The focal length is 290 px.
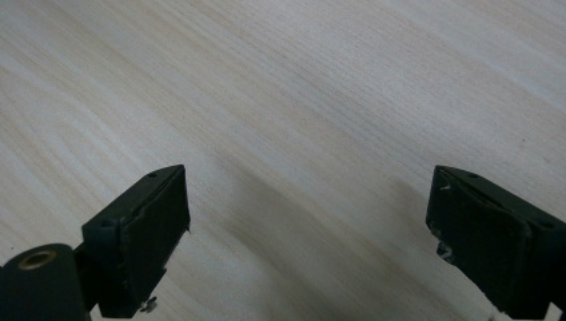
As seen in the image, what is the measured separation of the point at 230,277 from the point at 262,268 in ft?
0.05

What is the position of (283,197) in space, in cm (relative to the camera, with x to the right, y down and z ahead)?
(0.0, 1.5, 12.0)

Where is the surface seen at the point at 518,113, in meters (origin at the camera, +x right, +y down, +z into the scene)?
(0.092, -0.018, 0.113)

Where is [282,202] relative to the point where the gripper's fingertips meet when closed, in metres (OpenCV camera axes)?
(-0.009, 0.011, 0.008)

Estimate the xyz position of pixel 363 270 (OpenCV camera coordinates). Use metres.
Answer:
(0.032, 0.043, 0.114)

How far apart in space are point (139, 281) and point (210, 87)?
8.7cm

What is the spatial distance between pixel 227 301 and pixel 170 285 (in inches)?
1.02

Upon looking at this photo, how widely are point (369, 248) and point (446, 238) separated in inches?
1.40

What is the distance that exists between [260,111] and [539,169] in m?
0.11

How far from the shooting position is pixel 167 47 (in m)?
0.13

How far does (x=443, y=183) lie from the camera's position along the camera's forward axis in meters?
0.08

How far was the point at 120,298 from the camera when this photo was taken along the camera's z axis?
0.06 m

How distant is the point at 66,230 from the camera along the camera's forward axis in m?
0.13

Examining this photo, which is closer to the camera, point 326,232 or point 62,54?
point 326,232

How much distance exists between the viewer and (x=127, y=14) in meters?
0.14

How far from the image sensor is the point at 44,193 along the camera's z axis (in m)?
0.13

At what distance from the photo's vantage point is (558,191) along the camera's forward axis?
0.11 m

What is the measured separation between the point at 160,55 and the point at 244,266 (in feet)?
0.33

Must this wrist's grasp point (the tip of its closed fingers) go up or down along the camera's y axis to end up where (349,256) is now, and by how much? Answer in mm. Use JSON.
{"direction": "down", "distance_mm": 31}

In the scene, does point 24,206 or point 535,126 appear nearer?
point 535,126

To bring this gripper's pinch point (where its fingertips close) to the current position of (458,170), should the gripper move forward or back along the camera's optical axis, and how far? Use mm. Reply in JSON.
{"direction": "back", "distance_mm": 29}

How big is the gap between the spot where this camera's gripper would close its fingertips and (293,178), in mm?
9

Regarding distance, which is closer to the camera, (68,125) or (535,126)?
(535,126)

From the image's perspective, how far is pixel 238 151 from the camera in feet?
0.41

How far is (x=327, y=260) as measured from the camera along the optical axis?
116mm
